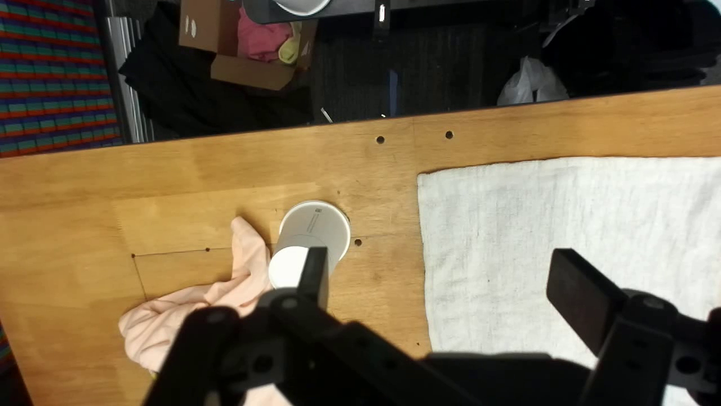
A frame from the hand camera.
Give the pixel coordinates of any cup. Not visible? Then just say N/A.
[324, 223]
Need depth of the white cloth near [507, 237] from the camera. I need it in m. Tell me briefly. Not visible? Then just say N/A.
About 0.514 metres from the camera.
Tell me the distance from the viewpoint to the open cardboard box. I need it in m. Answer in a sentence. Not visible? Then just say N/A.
It's about 1.201 metres away.
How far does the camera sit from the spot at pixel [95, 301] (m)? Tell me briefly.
0.587 metres from the camera.
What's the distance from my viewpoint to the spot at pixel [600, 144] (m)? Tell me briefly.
Roughly 0.476 metres from the viewpoint.
